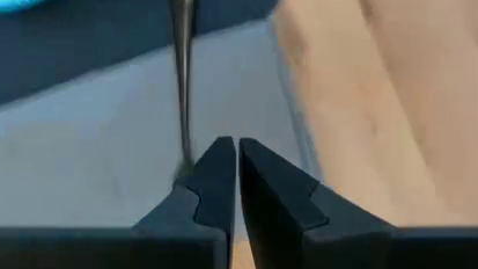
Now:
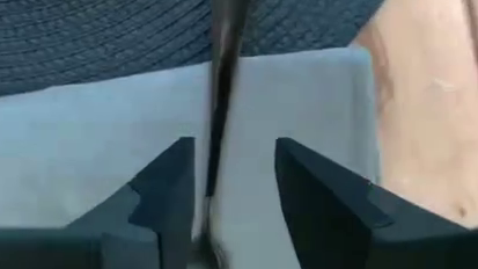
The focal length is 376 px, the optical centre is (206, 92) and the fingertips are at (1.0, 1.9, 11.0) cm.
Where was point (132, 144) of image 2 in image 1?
[134, 107]
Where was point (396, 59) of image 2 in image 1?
[304, 25]
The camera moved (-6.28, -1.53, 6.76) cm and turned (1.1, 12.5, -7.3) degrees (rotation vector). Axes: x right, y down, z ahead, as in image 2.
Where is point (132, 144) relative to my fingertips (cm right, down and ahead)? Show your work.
Match in image 1: (134, 107)
Lens distortion: small
Corrected for the turn = (134, 107) rotated by (-1.1, -12.5, 7.3) degrees = (42, 100)
Disparity in x = 42 − 132 = -90 px
Pixels from centre = 42 − 206 = -164 px
Depth = (focal length × move right − pixels from centre × move ahead) ÷ disparity = (376 × (-6.28) − (-164) × 6.76) ÷ (-90) = (-2361.28 − (-1108.64)) ÷ (-90) = -1252.64 ÷ (-90) = 13.9 cm
Right of the camera = (x − centre x) × depth ÷ focal length = (132 − 206) × 13.9 ÷ 376 = -2.7 cm
Down from the camera = (y − centre y) × depth ÷ focal length = (144 − 92) × 13.9 ÷ 376 = 1.9 cm
From the fingertips = (right, down, depth) − fingertips = (-2.7, 1.9, 13.9) − (1.0, 1.9, 11.0) = (-3.7, 0.0, 2.9) cm
Is that point where the fingertips would close? no
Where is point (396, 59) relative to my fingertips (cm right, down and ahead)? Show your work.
Match in image 1: (304, 25)
Lens distortion: small
Corrected for the turn = (304, 25) rotated by (-1.1, -12.5, 7.3) degrees = (227, 42)
Disparity in x = 227 − 396 = -169 px
Pixels from centre = 227 − 206 = 21 px
Depth = (focal length × move right − pixels from centre × move ahead) ÷ disparity = (376 × (-6.28) − 21 × 6.76) ÷ (-169) = (-2361.28 − 141.96) ÷ (-169) = -2503.24 ÷ (-169) = 14.8 cm
Right of the camera = (x − centre x) × depth ÷ focal length = (396 − 206) × 14.8 ÷ 376 = 7.5 cm
Down from the camera = (y − centre y) × depth ÷ focal length = (59 − 92) × 14.8 ÷ 376 = -1.3 cm
From the fingertips = (right, down, depth) − fingertips = (7.5, -1.3, 14.8) − (1.0, 1.9, 11.0) = (6.5, -3.2, 3.8) cm
Is that point where the fingertips would close? no
